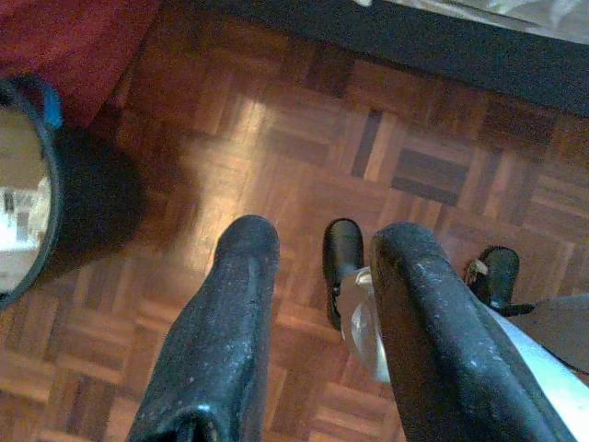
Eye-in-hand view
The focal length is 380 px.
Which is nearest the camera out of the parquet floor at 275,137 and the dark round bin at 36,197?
The dark round bin

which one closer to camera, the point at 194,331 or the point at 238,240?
The point at 194,331

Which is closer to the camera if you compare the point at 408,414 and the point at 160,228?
The point at 408,414

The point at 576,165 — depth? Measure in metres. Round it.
Roughly 0.65 metres

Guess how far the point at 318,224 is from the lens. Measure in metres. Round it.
Roughly 0.66 metres

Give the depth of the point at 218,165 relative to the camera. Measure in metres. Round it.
Roughly 0.66 metres

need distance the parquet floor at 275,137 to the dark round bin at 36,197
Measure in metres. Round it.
Roughly 0.37 metres

